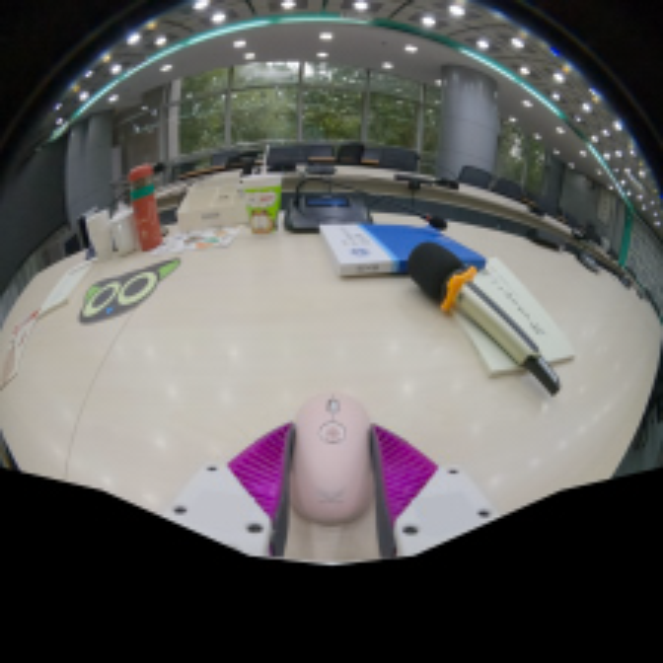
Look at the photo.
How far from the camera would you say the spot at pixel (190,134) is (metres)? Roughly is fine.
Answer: It's roughly 3.23 m from the lens.
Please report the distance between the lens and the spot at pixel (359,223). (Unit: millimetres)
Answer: Roughly 545 mm.
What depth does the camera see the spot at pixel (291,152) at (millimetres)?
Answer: Maybe 2259 mm.
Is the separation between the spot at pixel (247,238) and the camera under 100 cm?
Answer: Yes.
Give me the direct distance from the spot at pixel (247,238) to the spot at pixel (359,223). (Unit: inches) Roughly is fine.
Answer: Roughly 10 in in a straight line.
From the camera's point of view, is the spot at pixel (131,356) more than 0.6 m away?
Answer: No.
